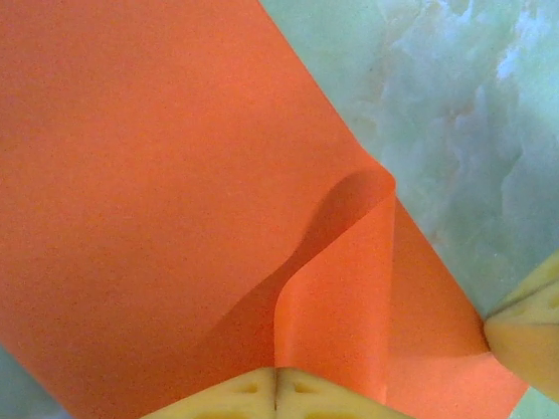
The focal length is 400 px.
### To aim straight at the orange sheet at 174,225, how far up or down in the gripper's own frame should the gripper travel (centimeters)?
3.0 cm up

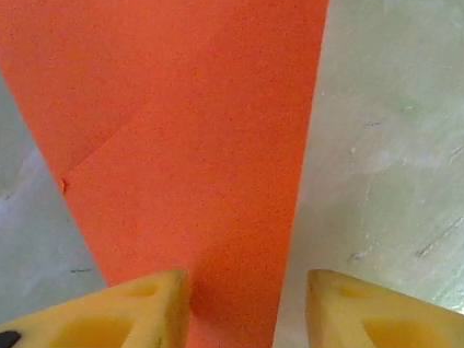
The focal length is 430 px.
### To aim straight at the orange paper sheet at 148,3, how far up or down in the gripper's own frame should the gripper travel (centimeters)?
4.6 cm up

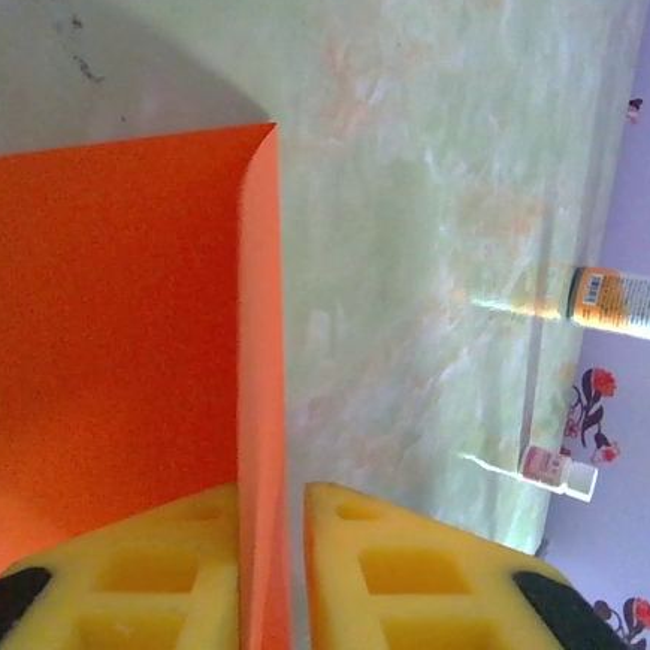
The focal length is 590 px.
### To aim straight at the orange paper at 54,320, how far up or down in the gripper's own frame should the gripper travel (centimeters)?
1.7 cm up

